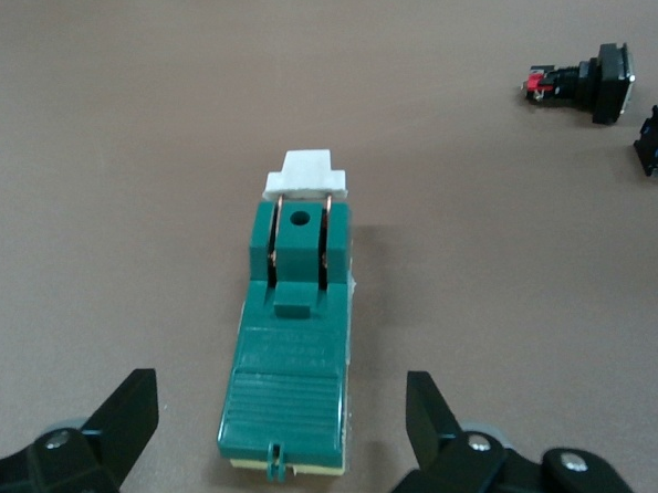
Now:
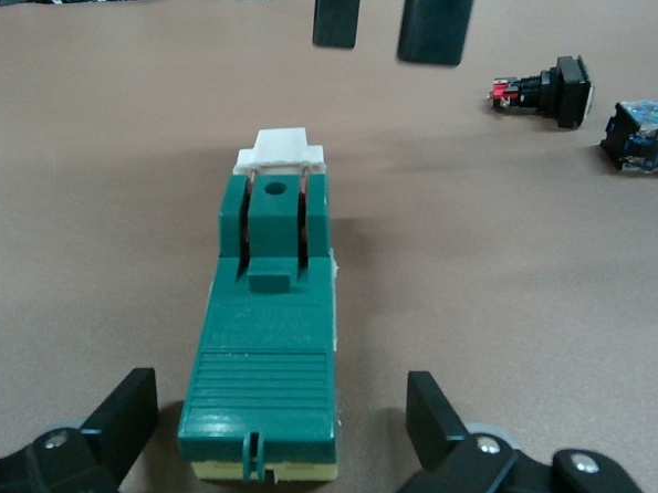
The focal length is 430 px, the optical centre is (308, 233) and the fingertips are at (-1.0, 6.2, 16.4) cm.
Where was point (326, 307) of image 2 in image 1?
[341, 334]
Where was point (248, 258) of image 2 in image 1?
[275, 280]
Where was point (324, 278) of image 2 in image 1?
[341, 304]
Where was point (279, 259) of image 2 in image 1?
[301, 284]
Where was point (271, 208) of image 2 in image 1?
[295, 239]
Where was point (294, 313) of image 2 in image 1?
[313, 339]
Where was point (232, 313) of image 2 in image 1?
[260, 336]
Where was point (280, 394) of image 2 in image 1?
[298, 412]
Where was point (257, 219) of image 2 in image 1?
[282, 250]
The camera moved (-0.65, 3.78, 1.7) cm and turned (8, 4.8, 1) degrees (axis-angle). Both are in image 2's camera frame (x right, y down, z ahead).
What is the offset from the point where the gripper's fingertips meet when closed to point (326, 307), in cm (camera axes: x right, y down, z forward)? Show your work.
Same point in image 1: (341, 334)
Lens distortion: small
Corrected for the turn = (341, 334) rotated by (-8, -4.8, -1) degrees = (308, 399)
Shift in y = 399 − 307 = 92 px
Pixels from centre = 399 − 233 = 166 px
Depth = (focal length × move down − pixels from centre × move ahead) ÷ shift = (430 × 3.78 − 166 × 1.7) ÷ 92 = (1625.4 − 282.2) ÷ 92 = 1343.2 ÷ 92 = 14.6 cm
Right of the camera = (x − centre x) × depth ÷ focal length = (326 − 308) × 14.6 ÷ 430 = 0.6 cm
Down from the camera = (y − centre y) × depth ÷ focal length = (307 − 233) × 14.6 ÷ 430 = 2.5 cm
From the fingertips = (right, down, depth) − fingertips = (0.6, 2.5, 14.6) − (-1.0, 6.2, 16.4) = (1.6, -3.7, -1.8) cm
Between the fingers? no
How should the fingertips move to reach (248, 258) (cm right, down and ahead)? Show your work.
Same point in image 1: (275, 280)
Lens distortion: small
Corrected for the turn = (275, 280) rotated by (-8, -4.8, -1) degrees = (238, 344)
Shift in y = 344 − 258 = 86 px
Pixels from centre = 344 − 233 = 111 px
Depth = (focal length × move down − pixels from centre × move ahead) ÷ shift = (430 × 3.78 − 111 × 1.7) ÷ 86 = (1625.4 − 188.7) ÷ 86 = 1436.7 ÷ 86 = 16.7 cm
Right of the camera = (x − centre x) × depth ÷ focal length = (248 − 308) × 16.7 ÷ 430 = -2.3 cm
Down from the camera = (y − centre y) × depth ÷ focal length = (258 − 233) × 16.7 ÷ 430 = 1.0 cm
From the fingertips = (right, down, depth) − fingertips = (-2.3, 1.0, 16.7) − (-1.0, 6.2, 16.4) = (-1.3, -5.2, 0.3) cm
Between the fingers? no
